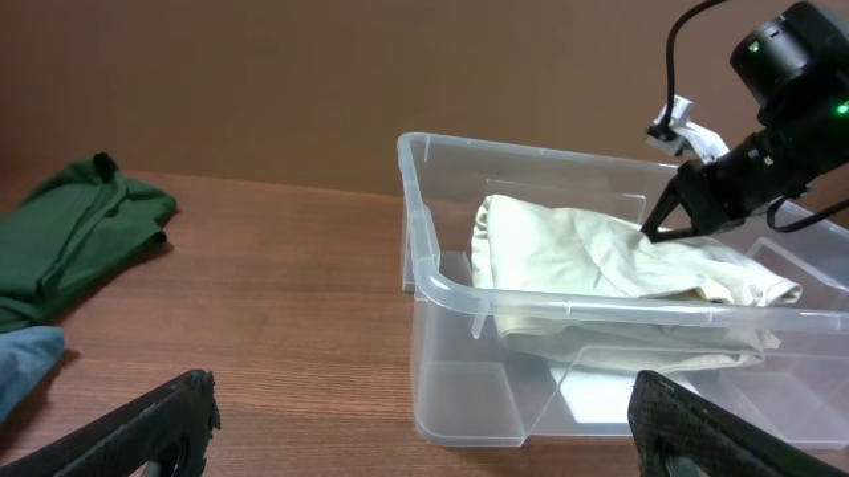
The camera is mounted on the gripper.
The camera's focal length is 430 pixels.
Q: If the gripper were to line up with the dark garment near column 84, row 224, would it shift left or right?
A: Relative to the gripper, the dark garment near column 84, row 224 is on the left.
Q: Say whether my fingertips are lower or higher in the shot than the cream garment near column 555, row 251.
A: In the shot, the fingertips appear lower than the cream garment near column 555, row 251.
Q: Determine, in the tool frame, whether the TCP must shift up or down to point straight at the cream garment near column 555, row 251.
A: For pointing at the cream garment near column 555, row 251, the required vertical shift in the gripper frame is down.
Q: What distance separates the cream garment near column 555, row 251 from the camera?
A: The distance from the camera to the cream garment near column 555, row 251 is 14.8 inches.
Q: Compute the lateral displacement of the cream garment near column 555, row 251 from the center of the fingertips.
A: Relative to the jaws, the side-to-side position of the cream garment near column 555, row 251 is 4.4 inches to the right.
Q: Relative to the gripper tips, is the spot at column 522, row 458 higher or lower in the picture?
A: The spot at column 522, row 458 is lower in the picture.
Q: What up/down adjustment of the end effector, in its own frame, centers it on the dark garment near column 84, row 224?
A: The up/down offset of the dark garment near column 84, row 224 from the tool axis, in the gripper frame, is 3.1 inches down.
